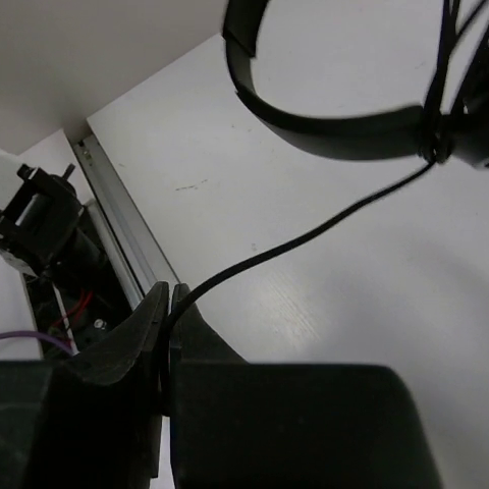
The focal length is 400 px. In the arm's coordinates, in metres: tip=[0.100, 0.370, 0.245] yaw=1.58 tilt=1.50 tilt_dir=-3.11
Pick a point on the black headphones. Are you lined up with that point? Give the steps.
Black headphones: pixel (469, 132)
Going straight down, the gripper lands at: (281, 418)
Offset right in the picture ≈ 0.106 m
Offset up in the picture ≈ 0.028 m
Picture right, in the arm's axes = (cos(yaw), sin(yaw)) = (cos(1.58), sin(1.58)) = (-0.009, 1.000)
Picture up, in the arm's axes = (-sin(yaw), cos(yaw)) = (-1.000, -0.009)
Move = offset right * picture right + offset up * picture up = 0.106 * (-0.009, 1.000) + 0.028 * (-1.000, -0.009) = (-0.029, 0.106) m
Target = tip + move = (0.100, 0.370) + (-0.029, 0.106) = (0.071, 0.476) m
Distance to move = sqrt((-0.029)^2 + 0.106^2) = 0.110 m
Lined up (within 0.02 m)? 0.110 >= 0.02, so no
